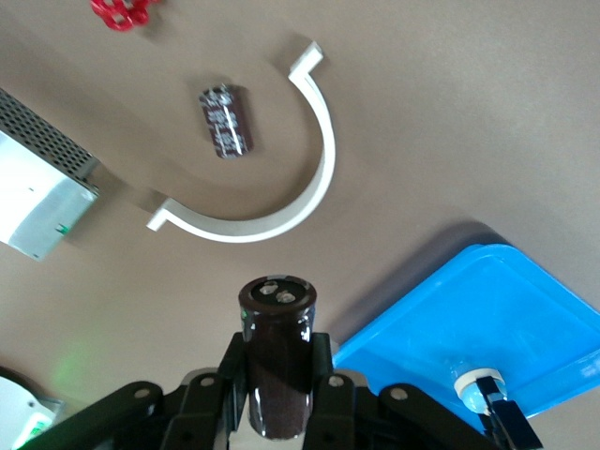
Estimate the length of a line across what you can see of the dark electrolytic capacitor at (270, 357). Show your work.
Real size ~ 2.4 cm
Edge pixels: (247, 357), (310, 357)
Size in the image = 310 - 247 = 63 px
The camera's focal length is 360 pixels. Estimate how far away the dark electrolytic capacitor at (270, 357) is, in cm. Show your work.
Depth = focal length * real size / size in the image = 360 * 2.4 / 63 = 13.7 cm
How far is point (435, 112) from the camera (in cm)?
28.4
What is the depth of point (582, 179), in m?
0.32
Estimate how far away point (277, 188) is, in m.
0.32
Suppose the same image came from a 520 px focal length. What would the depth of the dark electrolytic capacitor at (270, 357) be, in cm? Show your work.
Depth = focal length * real size / size in the image = 520 * 2.4 / 63 = 19.8 cm
